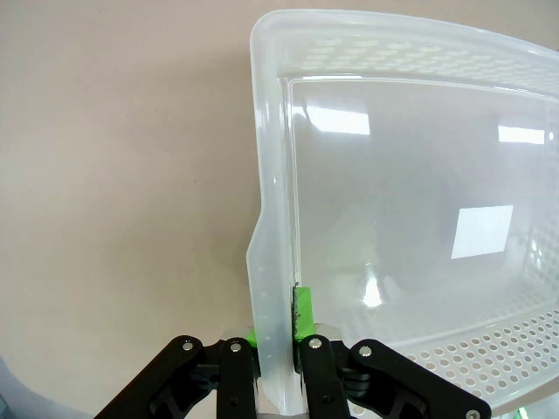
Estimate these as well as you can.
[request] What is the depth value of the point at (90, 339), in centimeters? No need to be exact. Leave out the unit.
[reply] 26
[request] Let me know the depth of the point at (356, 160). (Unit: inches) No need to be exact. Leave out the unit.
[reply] 7
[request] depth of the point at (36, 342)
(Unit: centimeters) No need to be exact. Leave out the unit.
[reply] 28
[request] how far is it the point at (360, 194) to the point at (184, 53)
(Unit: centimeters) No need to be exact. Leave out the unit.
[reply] 14
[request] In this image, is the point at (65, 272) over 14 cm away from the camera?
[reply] Yep.
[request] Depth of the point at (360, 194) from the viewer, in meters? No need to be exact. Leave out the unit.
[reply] 0.18
